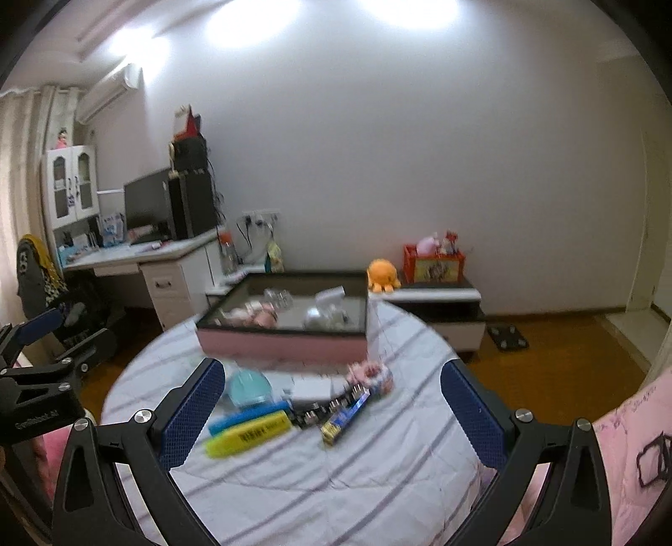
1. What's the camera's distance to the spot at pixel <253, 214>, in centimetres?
149.1 cm
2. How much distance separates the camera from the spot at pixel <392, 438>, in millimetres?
239 mm
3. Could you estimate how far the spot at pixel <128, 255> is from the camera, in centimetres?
113.1 cm
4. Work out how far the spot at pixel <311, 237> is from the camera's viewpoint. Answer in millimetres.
1525 mm
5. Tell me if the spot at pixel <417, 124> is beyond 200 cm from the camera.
no
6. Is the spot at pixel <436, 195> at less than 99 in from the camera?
yes
